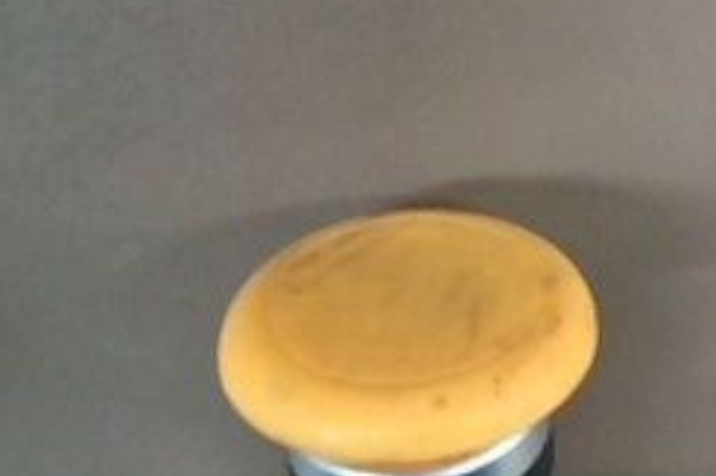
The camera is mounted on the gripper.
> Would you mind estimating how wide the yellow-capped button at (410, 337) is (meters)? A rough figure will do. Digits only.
0.04
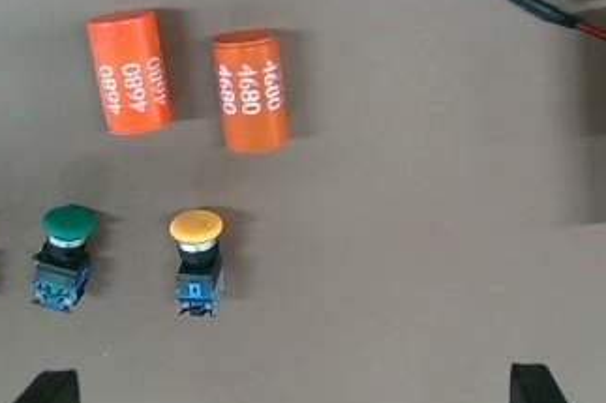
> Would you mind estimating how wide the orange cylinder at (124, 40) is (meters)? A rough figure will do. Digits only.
0.05
